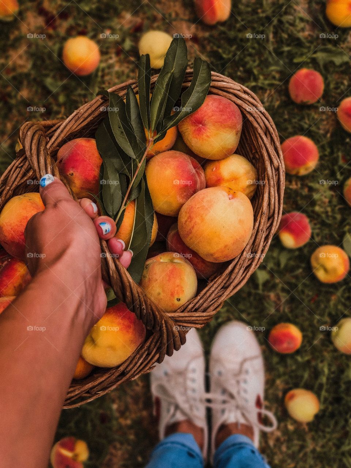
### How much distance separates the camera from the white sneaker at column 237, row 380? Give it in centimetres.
84.0

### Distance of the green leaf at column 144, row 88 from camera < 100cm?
Yes

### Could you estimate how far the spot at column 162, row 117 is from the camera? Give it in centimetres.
59.0

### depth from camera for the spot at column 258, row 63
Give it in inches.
33.6

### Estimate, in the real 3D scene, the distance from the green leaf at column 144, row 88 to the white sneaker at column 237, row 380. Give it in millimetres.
489

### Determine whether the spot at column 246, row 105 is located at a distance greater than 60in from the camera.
No

